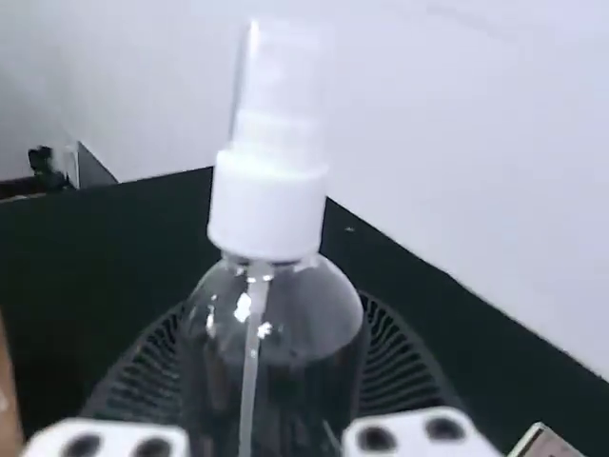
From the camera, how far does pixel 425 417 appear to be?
0.08 meters

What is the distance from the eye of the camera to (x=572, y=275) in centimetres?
36.9

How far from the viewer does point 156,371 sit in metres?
0.10

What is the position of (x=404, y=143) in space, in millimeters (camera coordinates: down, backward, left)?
(-83, -444, -109)

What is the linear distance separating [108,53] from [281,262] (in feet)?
2.79

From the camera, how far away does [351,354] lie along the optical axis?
9.8cm

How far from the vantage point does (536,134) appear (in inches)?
14.29

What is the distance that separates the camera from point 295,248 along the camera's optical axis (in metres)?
0.09

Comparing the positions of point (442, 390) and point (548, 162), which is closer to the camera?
point (442, 390)

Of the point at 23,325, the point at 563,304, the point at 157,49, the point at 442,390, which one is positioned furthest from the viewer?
the point at 157,49

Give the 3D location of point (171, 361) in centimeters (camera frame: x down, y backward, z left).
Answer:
(3.2, -9.9, 2.9)

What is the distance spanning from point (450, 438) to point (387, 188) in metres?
0.41

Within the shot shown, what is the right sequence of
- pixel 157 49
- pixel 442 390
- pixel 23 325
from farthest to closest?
pixel 157 49, pixel 23 325, pixel 442 390

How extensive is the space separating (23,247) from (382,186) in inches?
13.43

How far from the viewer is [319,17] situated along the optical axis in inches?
18.33

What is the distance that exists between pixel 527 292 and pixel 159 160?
62.9 cm

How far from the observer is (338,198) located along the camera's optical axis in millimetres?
521

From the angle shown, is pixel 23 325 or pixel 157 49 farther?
pixel 157 49

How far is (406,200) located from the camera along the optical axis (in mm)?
460

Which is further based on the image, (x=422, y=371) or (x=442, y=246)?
(x=442, y=246)

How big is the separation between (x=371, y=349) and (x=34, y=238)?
1.103 feet

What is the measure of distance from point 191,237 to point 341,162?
208 mm

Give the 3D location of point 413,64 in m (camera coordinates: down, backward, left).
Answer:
(-0.152, -0.413, -0.109)
